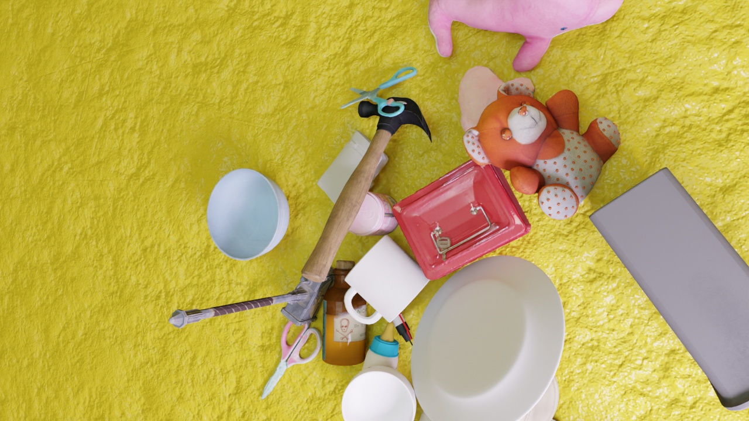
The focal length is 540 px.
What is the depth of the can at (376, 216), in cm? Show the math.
Edges: (351, 224), (397, 224)
True size across the view ~ 7.1 cm
Size in pixels = 397 - 351 = 46 px
Distance = focal length * true size / size in pixels = 540 * 7.1 / 46 = 83.3 cm
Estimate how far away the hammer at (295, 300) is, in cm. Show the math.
Edges: (169, 322), (334, 278)
True size across the view ~ 23.8 cm
Size in pixels = sqrt((334 - 169)**2 + (322 - 278)**2) = 171 px
Distance = focal length * true size / size in pixels = 540 * 23.8 / 171 = 75.2 cm
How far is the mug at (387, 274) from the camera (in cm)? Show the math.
Edges: (409, 257), (352, 317)
True size across the view ~ 12.1 cm
Size in pixels = sqrt((409 - 352)**2 + (317 - 257)**2) = 83 px
Distance = focal length * true size / size in pixels = 540 * 12.1 / 83 = 78.7 cm
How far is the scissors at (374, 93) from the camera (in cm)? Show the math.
Edges: (345, 103), (414, 76)
True size across the view ~ 11.4 cm
Size in pixels = sqrt((414 - 345)**2 + (103 - 76)**2) = 74 px
Distance = focal length * true size / size in pixels = 540 * 11.4 / 74 = 83.2 cm
